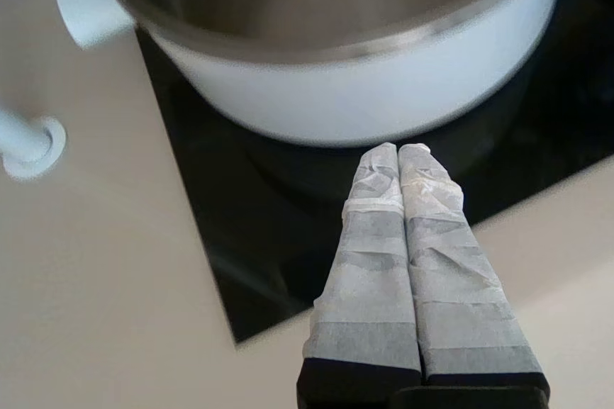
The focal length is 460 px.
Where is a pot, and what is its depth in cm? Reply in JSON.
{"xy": [366, 47], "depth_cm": 23.8}
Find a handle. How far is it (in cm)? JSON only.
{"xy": [98, 19], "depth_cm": 30.1}
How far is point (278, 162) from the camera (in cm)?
34.2
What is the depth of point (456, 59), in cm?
26.9
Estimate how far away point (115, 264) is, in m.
0.326
